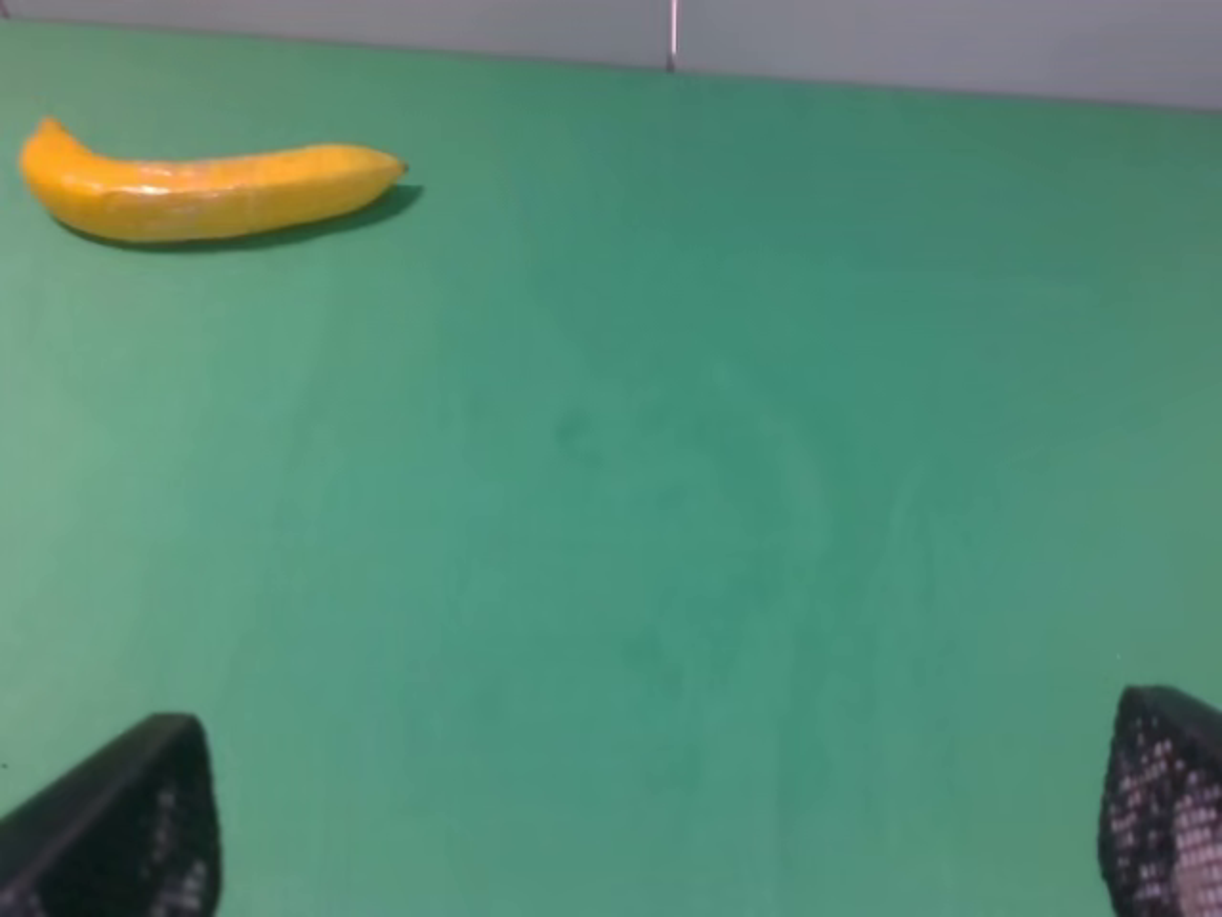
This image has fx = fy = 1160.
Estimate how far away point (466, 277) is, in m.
0.553
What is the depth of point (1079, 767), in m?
0.392
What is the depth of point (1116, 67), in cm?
64.3
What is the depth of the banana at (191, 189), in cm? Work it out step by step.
True span ≈ 16.1 cm
Edge pixels: (24, 175), (366, 205)
Apparent span = √((366 − 24)² + (205 − 175)²) = 343 px
Distance from the camera = focal length × true span / apparent span = 1160 × 16.1 / 343 = 54.4 cm
